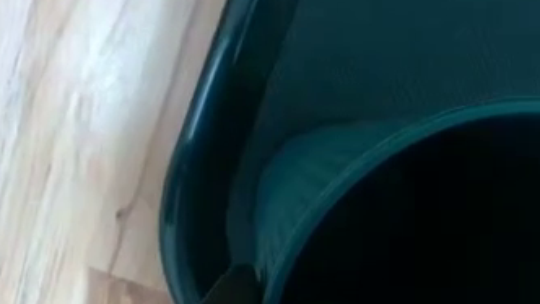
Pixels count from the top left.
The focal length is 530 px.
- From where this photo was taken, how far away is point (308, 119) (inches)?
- 7.5 inches
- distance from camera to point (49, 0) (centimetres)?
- 18.0 centimetres
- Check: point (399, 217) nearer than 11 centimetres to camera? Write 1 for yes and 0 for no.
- 0
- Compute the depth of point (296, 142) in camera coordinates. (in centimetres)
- 18.4 centimetres
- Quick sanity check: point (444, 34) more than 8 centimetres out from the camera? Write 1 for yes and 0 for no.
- 1
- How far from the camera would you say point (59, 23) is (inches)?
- 7.1 inches
